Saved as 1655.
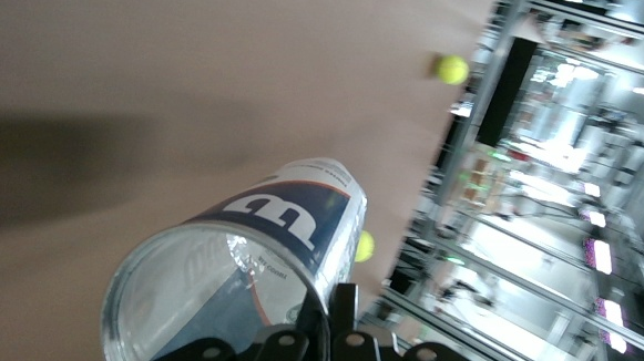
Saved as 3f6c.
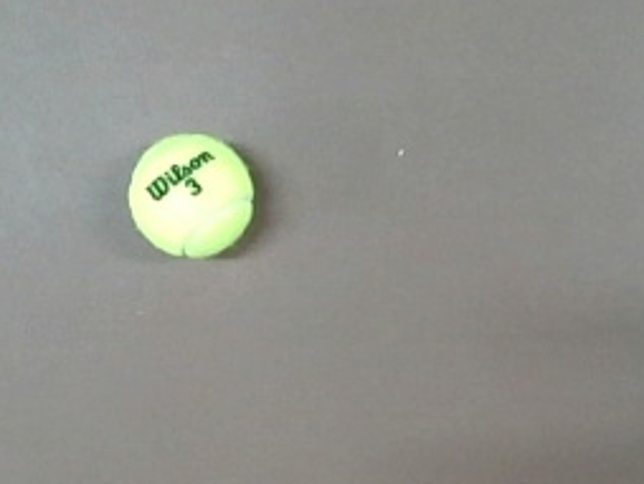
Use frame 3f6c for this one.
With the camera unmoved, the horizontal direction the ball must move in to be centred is right.
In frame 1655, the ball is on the right.
